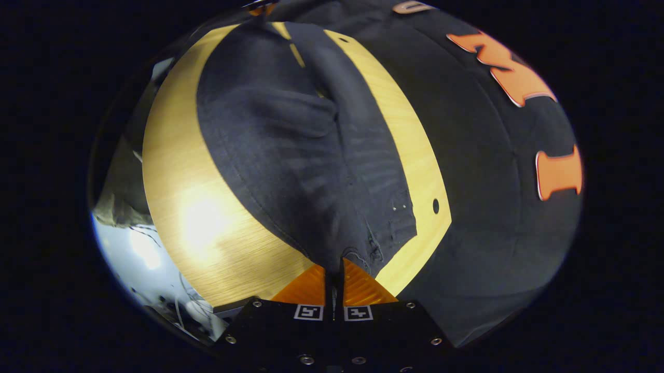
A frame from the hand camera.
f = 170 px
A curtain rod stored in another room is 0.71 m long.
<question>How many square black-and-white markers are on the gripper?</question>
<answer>Two markers</answer>
<question>Given 8cm, is the spot seen at <207, 228> nearer the camera than that? Return a boolean.</question>
<answer>false</answer>
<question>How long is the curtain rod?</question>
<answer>The curtain rod is 0.71 m long.</answer>
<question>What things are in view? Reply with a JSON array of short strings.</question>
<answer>["dark folded cloth", "yellow board", "orange letters", "orange gripper fingers", "black-and-white markers"]</answer>
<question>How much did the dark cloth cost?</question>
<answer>I can't tell the cloth's price from a photo.</answer>
